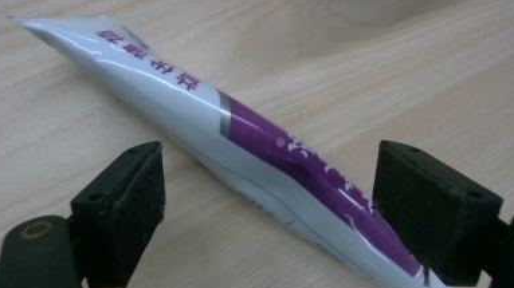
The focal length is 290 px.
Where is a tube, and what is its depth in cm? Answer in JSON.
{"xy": [244, 148], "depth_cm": 10.9}
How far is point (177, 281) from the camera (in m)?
0.125
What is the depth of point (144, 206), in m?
0.079
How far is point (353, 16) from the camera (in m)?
0.161
